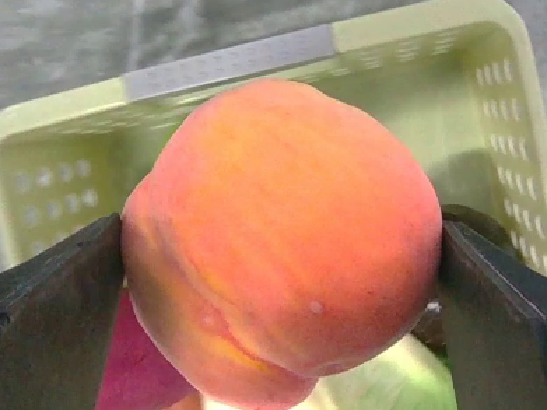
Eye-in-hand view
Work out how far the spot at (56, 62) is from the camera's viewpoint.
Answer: Roughly 31.9 centimeters from the viewpoint.
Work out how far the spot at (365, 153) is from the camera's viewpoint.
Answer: Roughly 12.7 centimeters from the viewpoint.
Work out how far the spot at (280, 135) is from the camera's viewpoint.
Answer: Roughly 12.6 centimeters from the viewpoint.
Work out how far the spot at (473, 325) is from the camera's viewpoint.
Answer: Roughly 11.3 centimeters from the viewpoint.
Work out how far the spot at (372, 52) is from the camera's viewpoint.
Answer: Roughly 22.6 centimeters from the viewpoint.
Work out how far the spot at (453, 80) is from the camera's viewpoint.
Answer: Roughly 28.2 centimeters from the viewpoint.
